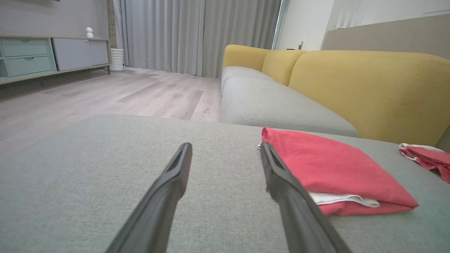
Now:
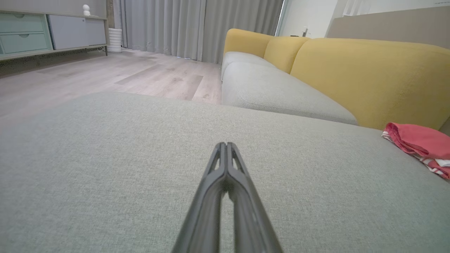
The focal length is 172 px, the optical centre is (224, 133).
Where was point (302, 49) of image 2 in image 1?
[299, 62]
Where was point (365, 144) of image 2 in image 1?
hidden
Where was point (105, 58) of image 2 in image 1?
[108, 77]
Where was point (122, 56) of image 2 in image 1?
[124, 75]
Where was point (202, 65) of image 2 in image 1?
[202, 80]
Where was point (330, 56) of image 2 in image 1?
[326, 67]
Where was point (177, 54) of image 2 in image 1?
[177, 70]
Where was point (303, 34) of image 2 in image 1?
[299, 47]
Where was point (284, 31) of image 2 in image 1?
[280, 45]
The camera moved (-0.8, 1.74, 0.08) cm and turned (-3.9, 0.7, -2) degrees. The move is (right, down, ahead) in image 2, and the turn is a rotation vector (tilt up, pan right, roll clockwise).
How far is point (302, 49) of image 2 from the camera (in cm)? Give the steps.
Match in image 1: (299, 62)
Lens distortion: small
Without the rotation = (299, 62) rotated by (3.9, -0.7, 2) degrees = (301, 51)
Parallax in y = 51 − 49 = 2 px, too small to triangulate
Estimated depth ≈ 146.5 cm
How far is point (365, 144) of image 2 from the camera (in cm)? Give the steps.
Match in image 1: hidden, so can't triangulate
Estimated depth ≈ 37.4 cm
